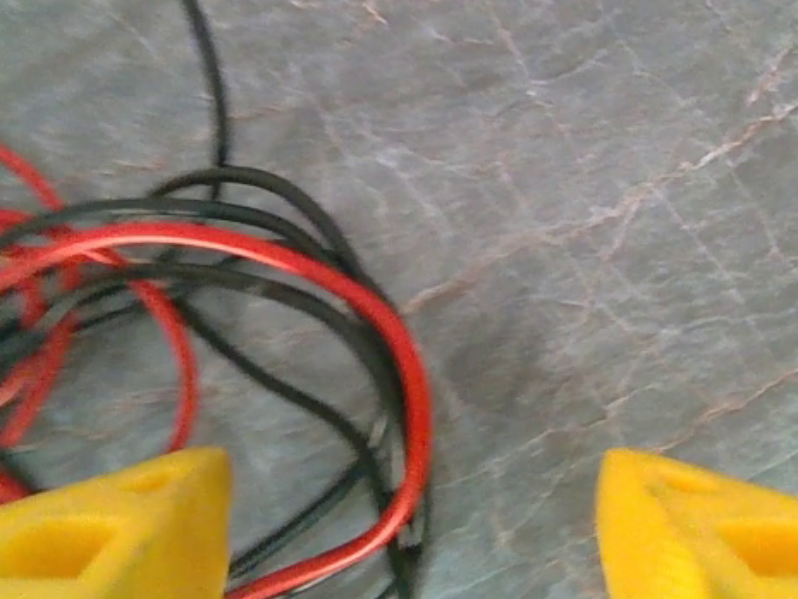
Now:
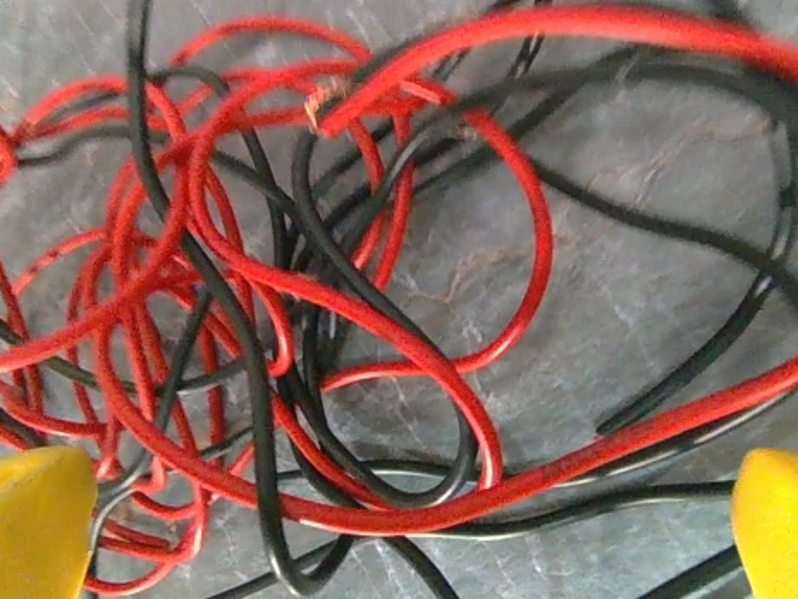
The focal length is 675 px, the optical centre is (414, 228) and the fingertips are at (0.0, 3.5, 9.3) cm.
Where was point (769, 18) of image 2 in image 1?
[397, 231]
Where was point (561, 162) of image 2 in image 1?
[224, 320]
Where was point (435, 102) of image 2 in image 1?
[104, 262]
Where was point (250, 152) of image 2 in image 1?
out of view
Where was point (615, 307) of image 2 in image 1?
[253, 456]
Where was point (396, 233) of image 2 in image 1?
[47, 373]
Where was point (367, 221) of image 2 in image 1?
[17, 358]
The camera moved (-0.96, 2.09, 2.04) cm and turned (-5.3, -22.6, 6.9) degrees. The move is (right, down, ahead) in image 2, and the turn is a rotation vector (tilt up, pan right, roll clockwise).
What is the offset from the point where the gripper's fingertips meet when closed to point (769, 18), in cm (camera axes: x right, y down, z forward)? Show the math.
Same point in image 1: (397, 231)
Lens distortion: small
With the camera's turn undone = (397, 231) rotated by (5.3, 22.6, -6.9) degrees = (672, 151)
Disparity in y = 151 - 18 = 133 px
Pixels from centre = 151 - 228 = -77 px
Depth = (focal length * move down - pixels from centre * move ahead) / disparity = (675 * 2.09 - (-77) * 2.04) / 133 = (1410.75 - (-157.08)) / 133 = 1567.83 / 133 = 11.8 cm
Right of the camera = (x - centre x) * depth / focal length = (769 - 414) * 11.8 / 675 = 6.2 cm
Down from the camera = (y - centre y) * depth / focal length = (18 - 228) * 11.8 / 675 = -3.7 cm
From the fingertips = (right, down, depth) - fingertips = (6.2, -3.7, 11.8) - (0.0, 3.5, 9.3) = (6.2, -7.2, 2.5) cm
Between the fingers? no
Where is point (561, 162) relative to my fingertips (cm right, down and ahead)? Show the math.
Same point in image 1: (224, 320)
Lens distortion: small
With the camera's turn undone = (224, 320) rotated by (5.3, 22.6, -6.9) degrees = (504, 260)
Disparity in y = 260 - 162 = 98 px
Pixels from centre = 260 - 228 = 32 px
Depth = (focal length * move down - pixels from centre * move ahead) / disparity = (675 * 2.09 - 32 * 2.04) / 98 = (1410.75 - 65.28) / 98 = 1345.47 / 98 = 13.7 cm
Right of the camera = (x - centre x) * depth / focal length = (561 - 414) * 13.7 / 675 = 3.0 cm
Down from the camera = (y - centre y) * depth / focal length = (162 - 228) * 13.7 / 675 = -1.3 cm
From the fingertips = (right, down, depth) - fingertips = (3.0, -1.3, 13.7) - (0.0, 3.5, 9.3) = (3.0, -4.8, 4.4) cm
Between the fingers? no
